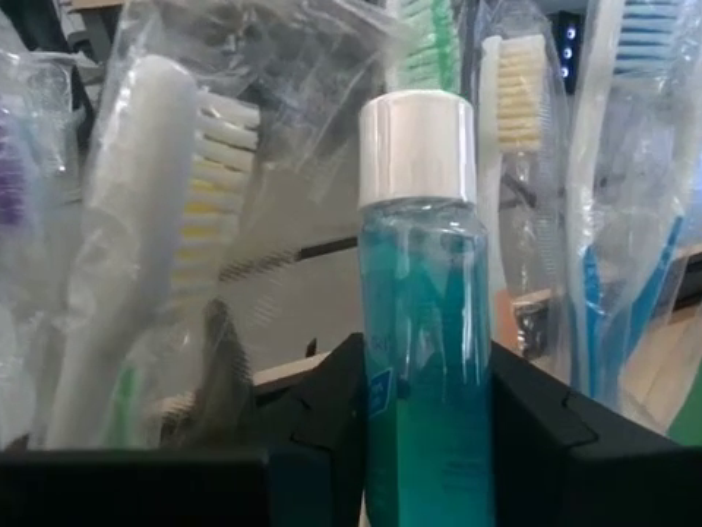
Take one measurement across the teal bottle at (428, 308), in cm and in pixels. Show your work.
Actual size ≈ 2.3 cm
Edges: (362, 311), (488, 306)
Apparent size = √((488 − 362)² + (311 − 306)²) = 126 px
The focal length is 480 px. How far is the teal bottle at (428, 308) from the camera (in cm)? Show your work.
Depth = focal length × actual size / apparent size = 480 × 2.3 / 126 = 8.8 cm
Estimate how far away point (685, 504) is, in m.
0.039
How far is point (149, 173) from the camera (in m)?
0.065
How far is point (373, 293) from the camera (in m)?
0.086
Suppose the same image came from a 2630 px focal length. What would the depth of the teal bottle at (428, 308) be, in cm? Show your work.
Depth = focal length × actual size / apparent size = 2630 × 2.3 / 126 = 48.0 cm
